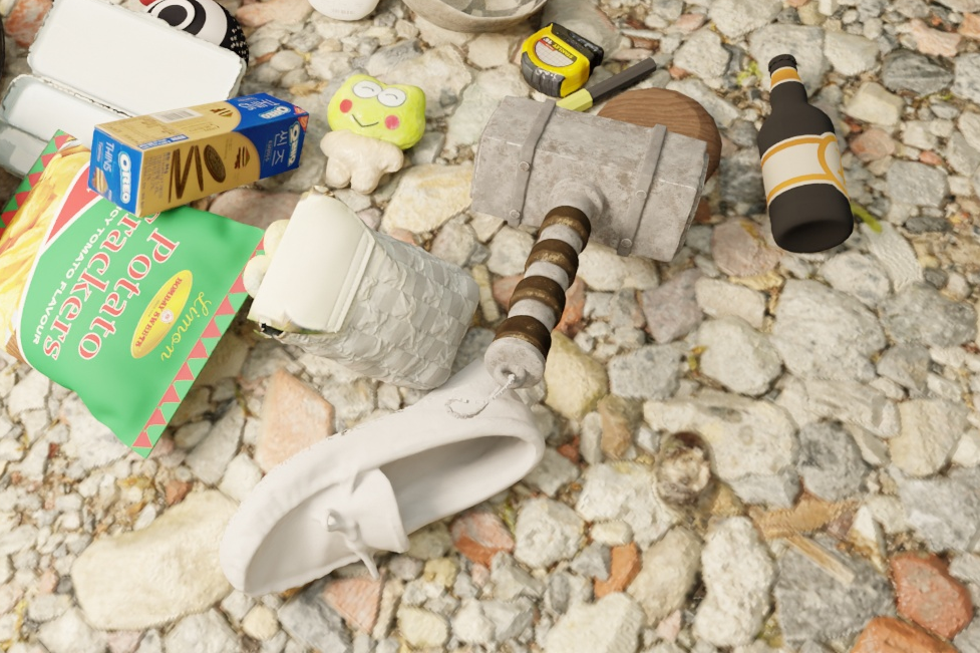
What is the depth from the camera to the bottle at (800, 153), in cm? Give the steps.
Opposite edges: (777, 55), (818, 252)
True size across the line of sight ≈ 16.9 cm
Apparent size = √((818 − 777)² + (252 − 55)²) = 201 px
Focal length ≈ 920 px
Distance from the camera = focal length × true size / apparent size = 920 × 16.9 / 201 = 77.4 cm
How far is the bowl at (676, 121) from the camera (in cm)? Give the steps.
Opposite edges: (605, 102), (718, 168)
True size across the line of sight ≈ 11.4 cm
Apparent size = √((718 − 605)² + (168 − 102)²) = 131 px
Distance from the camera = focal length × true size / apparent size = 920 × 11.4 / 131 = 80.1 cm
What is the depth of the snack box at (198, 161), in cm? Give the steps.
Opposite edges: (88, 175), (305, 132)
True size across the line of sight ≈ 18.3 cm
Apparent size = √((305 − 88)² + (175 − 132)²) = 221 px
Distance from the camera = focal length × true size / apparent size = 920 × 18.3 / 221 = 76.2 cm
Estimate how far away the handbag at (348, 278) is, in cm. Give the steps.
Opposite edges: (249, 260), (450, 373)
True size across the line of sight ≈ 17.6 cm
Apparent size = √((450 − 249)² + (373 − 260)²) = 231 px
Distance from the camera = focal length × true size / apparent size = 920 × 17.6 / 231 = 70.1 cm
